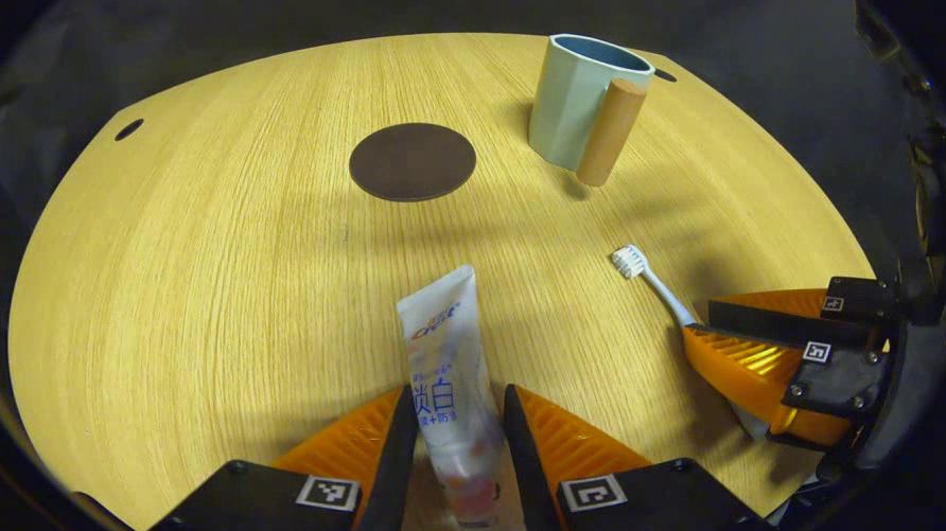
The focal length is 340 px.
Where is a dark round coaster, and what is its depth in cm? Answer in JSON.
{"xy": [413, 160], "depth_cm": 21.3}
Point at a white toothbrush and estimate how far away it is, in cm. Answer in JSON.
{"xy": [630, 263], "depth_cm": 17.1}
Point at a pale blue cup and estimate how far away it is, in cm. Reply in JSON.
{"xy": [588, 62], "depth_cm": 14.8}
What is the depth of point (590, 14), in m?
0.378
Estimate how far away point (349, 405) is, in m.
0.131
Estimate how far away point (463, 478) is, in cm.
9.6
